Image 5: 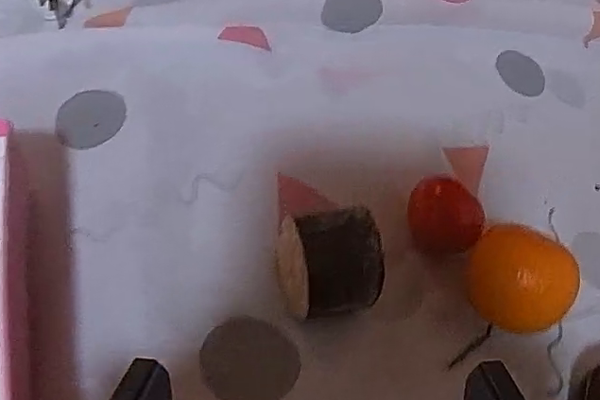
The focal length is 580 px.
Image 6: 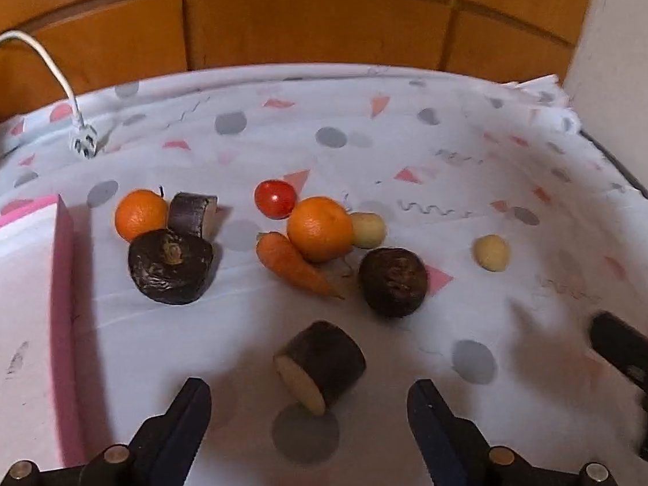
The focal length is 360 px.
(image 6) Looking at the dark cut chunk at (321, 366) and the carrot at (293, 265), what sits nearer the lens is the dark cut chunk.
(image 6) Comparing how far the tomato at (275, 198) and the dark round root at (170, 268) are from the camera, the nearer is the dark round root.
